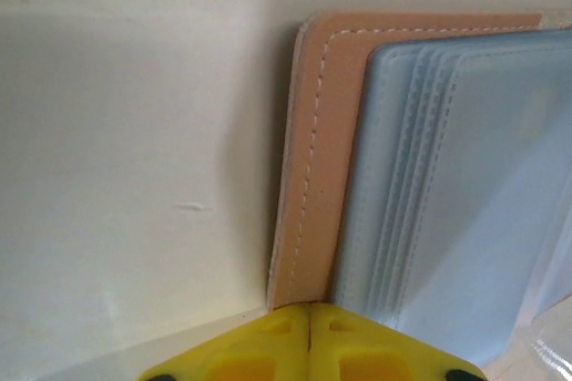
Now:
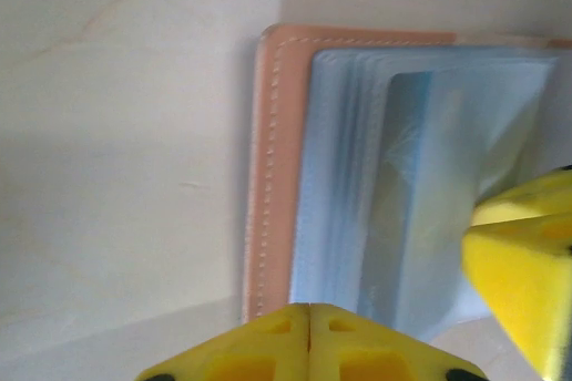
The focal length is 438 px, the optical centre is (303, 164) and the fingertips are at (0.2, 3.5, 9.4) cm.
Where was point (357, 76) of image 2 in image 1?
[425, 78]
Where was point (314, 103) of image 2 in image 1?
[370, 112]
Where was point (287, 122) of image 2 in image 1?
[333, 135]
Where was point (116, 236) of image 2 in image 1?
[88, 275]
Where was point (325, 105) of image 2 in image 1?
[384, 114]
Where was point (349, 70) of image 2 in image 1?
[416, 70]
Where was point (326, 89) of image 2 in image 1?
[387, 94]
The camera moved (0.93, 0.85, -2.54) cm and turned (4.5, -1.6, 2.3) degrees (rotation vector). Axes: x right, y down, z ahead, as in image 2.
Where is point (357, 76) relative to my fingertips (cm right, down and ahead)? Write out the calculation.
Same point in image 1: (425, 78)
Lens distortion: small
Without the rotation = (425, 78) rotated by (-4.5, 1.6, -2.3) degrees = (434, 108)
Disparity in x = 434 − 357 = 77 px
Pixels from centre = 434 − 303 = 131 px
Depth = (focal length × move right − pixels from centre × move ahead) / disparity = (438 × 0.93 − 131 × (-2.54)) / 77 = (407.34 − (-332.74)) / 77 = 740.08 / 77 = 9.6 cm
Right of the camera = (x − centre x) × depth / focal length = (357 − 303) × 9.6 / 438 = 1.2 cm
Down from the camera = (y − centre y) × depth / focal length = (76 − 164) × 9.6 / 438 = -1.9 cm
From the fingertips = (right, down, depth) − fingertips = (1.2, -1.9, 9.6) − (0.2, 3.5, 9.4) = (1.0, -5.4, 0.2) cm
Between the fingers? no
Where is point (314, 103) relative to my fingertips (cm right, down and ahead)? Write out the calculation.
Same point in image 1: (370, 112)
Lens distortion: small
Without the rotation = (370, 112) rotated by (-4.5, 1.6, -2.3) degrees = (381, 144)
Disparity in x = 381 − 314 = 67 px
Pixels from centre = 381 − 303 = 78 px
Depth = (focal length × move right − pixels from centre × move ahead) / disparity = (438 × 0.93 − 78 × (-2.54)) / 67 = (407.34 − (-198.12)) / 67 = 605.46 / 67 = 9.0 cm
Right of the camera = (x − centre x) × depth / focal length = (314 − 303) × 9.0 / 438 = 0.2 cm
Down from the camera = (y − centre y) × depth / focal length = (103 − 164) × 9.0 / 438 = -1.3 cm
From the fingertips = (right, down, depth) − fingertips = (0.2, -1.3, 9.0) − (0.2, 3.5, 9.4) = (0.0, -4.8, -0.4) cm
Between the fingers? no
